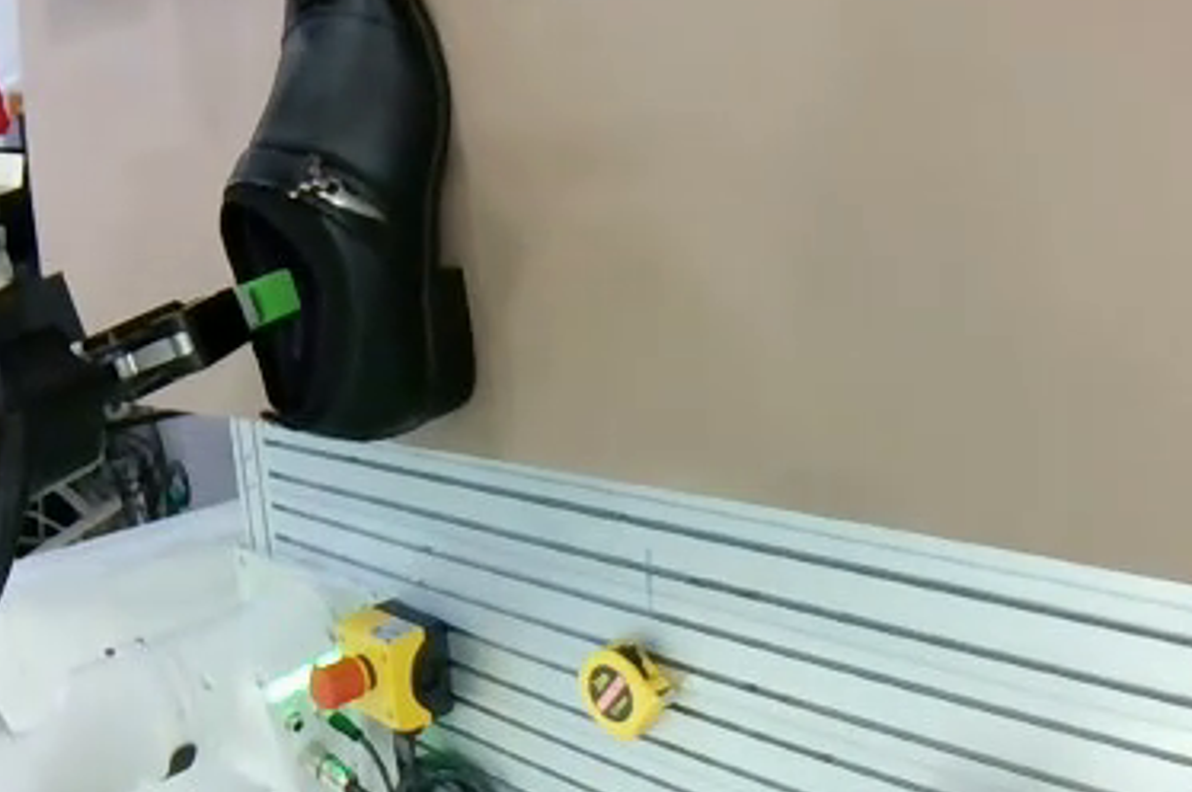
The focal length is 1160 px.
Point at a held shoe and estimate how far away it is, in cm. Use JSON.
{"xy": [356, 180], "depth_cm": 50.1}
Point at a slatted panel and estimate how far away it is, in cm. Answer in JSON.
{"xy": [864, 675], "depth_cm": 62.7}
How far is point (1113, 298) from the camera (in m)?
0.343
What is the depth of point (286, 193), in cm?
49.7
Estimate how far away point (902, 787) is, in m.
0.628
